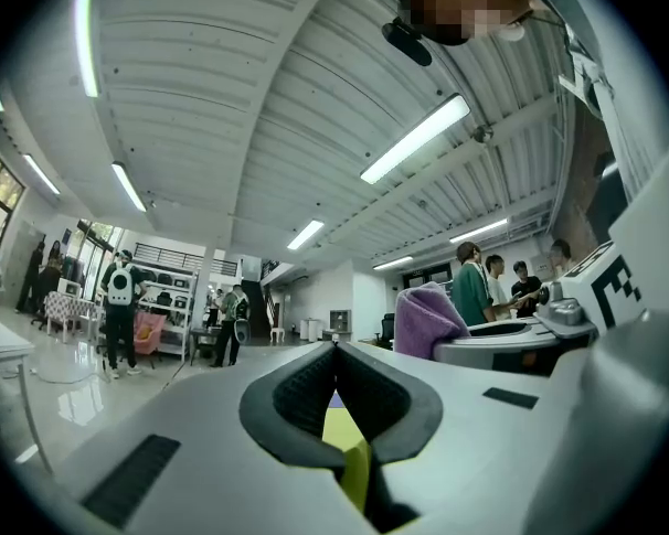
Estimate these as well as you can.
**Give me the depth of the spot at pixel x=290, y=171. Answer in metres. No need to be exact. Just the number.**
2.25

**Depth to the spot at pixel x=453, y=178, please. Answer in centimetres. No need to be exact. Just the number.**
222

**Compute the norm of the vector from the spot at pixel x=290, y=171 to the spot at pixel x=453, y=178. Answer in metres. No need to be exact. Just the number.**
2.64

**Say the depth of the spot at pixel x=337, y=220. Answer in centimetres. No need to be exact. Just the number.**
353

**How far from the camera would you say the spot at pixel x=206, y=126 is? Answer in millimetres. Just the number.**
1329

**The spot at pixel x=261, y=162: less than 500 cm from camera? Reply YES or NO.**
YES

